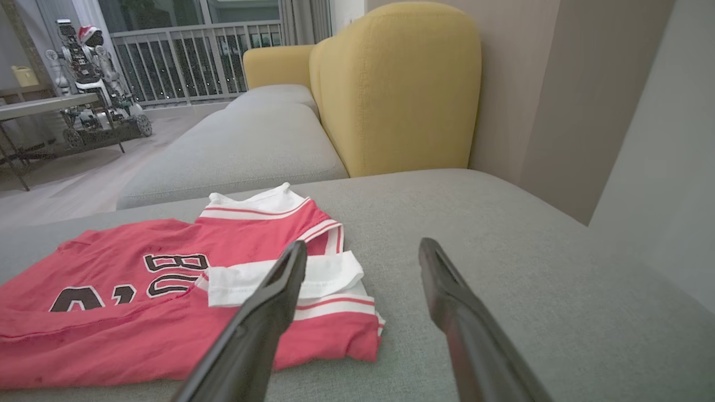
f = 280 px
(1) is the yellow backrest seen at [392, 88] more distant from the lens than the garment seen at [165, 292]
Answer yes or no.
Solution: Yes
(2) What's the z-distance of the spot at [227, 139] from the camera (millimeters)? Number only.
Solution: 884
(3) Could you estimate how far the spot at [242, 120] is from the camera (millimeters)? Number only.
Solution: 1138
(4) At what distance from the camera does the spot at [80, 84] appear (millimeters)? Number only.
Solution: 2347
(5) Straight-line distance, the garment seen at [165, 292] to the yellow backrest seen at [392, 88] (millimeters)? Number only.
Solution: 566
